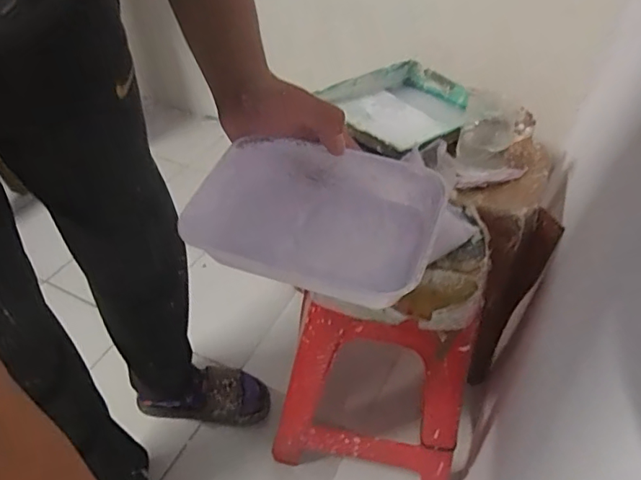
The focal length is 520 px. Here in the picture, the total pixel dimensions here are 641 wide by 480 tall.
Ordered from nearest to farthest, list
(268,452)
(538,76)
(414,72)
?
(268,452) < (414,72) < (538,76)

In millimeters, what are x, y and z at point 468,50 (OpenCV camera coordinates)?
(640, -822, 2252)

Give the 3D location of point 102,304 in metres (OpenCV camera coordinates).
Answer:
(-0.385, 0.114, 0.914)

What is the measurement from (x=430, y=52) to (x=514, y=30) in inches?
13.92

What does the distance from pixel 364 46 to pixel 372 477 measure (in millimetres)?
1914

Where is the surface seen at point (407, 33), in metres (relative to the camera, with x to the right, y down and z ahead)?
(0.389, -0.927, 2.338)

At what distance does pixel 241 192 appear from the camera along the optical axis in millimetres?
402

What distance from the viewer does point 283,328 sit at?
1.286 meters

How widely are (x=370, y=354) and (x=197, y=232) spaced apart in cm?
87.6

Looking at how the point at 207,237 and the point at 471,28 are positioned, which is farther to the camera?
the point at 471,28

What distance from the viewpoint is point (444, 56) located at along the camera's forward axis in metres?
2.288

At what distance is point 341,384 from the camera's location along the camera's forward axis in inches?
46.05

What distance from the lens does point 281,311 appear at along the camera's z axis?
51.81 inches

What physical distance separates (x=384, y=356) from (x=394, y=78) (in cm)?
69.4

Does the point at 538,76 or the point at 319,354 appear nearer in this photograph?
the point at 319,354

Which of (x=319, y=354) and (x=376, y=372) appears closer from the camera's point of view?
(x=319, y=354)

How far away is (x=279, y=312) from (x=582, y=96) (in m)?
1.418

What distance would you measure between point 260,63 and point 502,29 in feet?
6.783

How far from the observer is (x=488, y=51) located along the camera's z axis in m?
2.204

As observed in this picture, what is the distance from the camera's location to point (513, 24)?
216.8 centimetres

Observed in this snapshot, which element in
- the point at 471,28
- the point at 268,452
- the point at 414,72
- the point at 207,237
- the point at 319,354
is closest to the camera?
the point at 207,237

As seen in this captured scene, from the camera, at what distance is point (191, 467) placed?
3.364 feet

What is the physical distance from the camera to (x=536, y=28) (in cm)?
210.8
